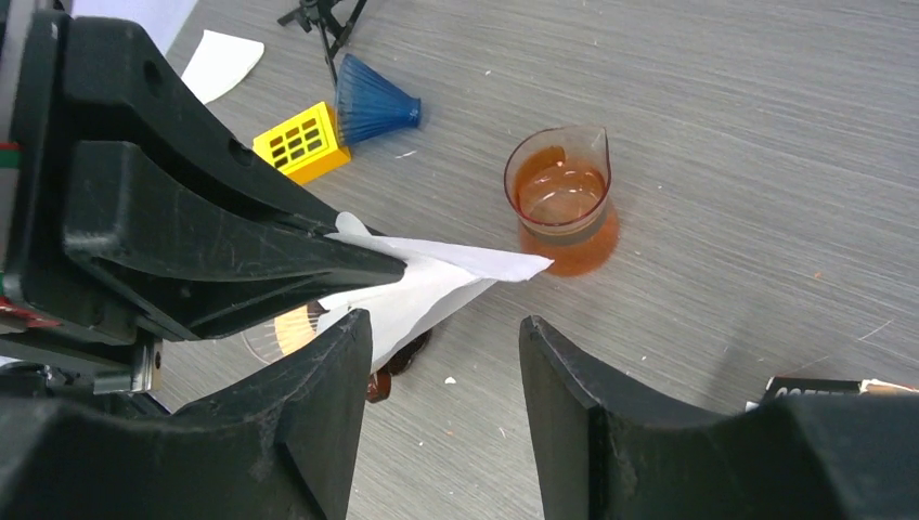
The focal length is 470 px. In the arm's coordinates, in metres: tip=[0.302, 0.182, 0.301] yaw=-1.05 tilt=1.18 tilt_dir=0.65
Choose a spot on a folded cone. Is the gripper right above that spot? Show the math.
Folded cone: at (434, 276)
Spot straight below the gripper: (542, 374)
Offset right in the picture ≈ -0.013 m
Offset up in the picture ≈ 0.023 m
Picture right, in the arm's axes = (cos(yaw), sin(yaw)) = (cos(-1.05), sin(-1.05)) = (0.498, -0.867)
Picture up, in the arm's axes = (-sin(yaw), cos(yaw)) = (0.867, 0.498)
Move = offset right * picture right + offset up * picture up = -0.013 * (0.498, -0.867) + 0.023 * (0.867, 0.498) = (0.013, 0.023) m
Goal = tip + move = (0.302, 0.182) + (0.013, 0.023) = (0.315, 0.205) m
Distance to move = sqrt(0.013^2 + 0.023^2) = 0.026 m
Lined up (within 0.02 m)? 0.026 >= 0.02, so no
